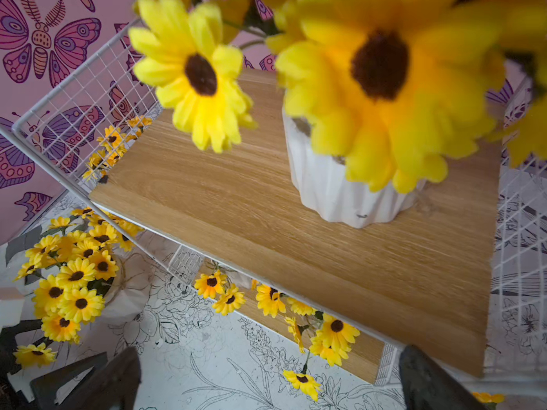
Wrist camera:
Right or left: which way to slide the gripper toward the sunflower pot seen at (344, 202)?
Hmm, right.
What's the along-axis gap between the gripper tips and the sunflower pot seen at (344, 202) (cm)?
Around 7.7 centimeters to go.
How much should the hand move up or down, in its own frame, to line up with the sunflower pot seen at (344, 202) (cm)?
Just 2.4 centimeters up.
